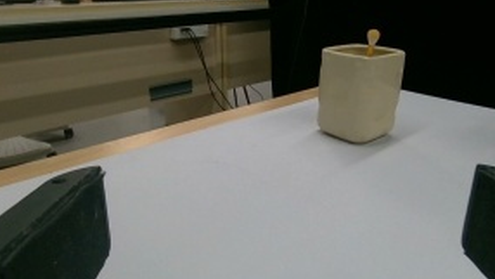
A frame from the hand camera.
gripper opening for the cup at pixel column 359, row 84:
9.4 centimetres
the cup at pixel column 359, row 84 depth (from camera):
43.0 centimetres
